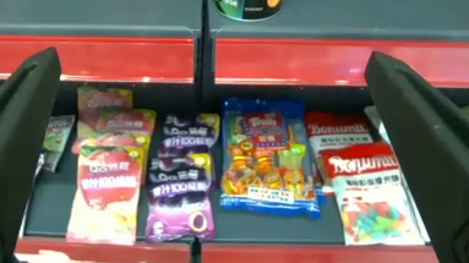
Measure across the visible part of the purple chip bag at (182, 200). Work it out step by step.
True span: about 10.1 cm
Edges: (148, 200), (208, 200)
Apparent span = 208 - 148 = 60 px
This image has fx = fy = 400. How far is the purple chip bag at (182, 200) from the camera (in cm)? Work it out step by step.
Depth = focal length * true span / apparent span = 400 * 10.1 / 60 = 67.3 cm
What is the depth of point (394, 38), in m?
0.345
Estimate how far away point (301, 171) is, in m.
0.697
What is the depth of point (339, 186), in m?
0.680
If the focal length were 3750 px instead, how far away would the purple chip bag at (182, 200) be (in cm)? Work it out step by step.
Depth = focal length * true span / apparent span = 3750 * 10.1 / 60 = 631.2 cm
